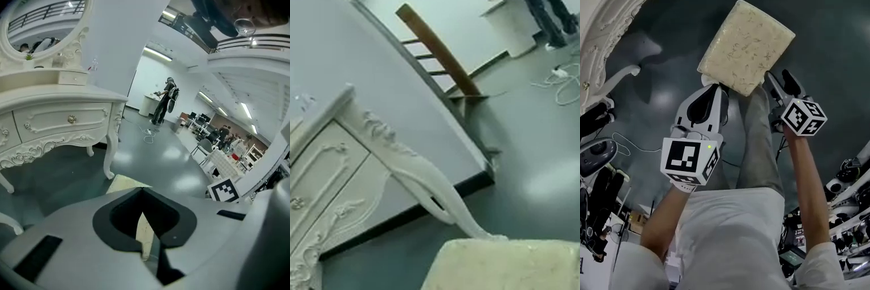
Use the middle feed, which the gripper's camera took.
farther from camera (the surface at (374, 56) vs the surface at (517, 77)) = surface at (517, 77)
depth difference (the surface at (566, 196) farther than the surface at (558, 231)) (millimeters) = 94
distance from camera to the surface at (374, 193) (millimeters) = 462
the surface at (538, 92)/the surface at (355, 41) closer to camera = surface at (355, 41)
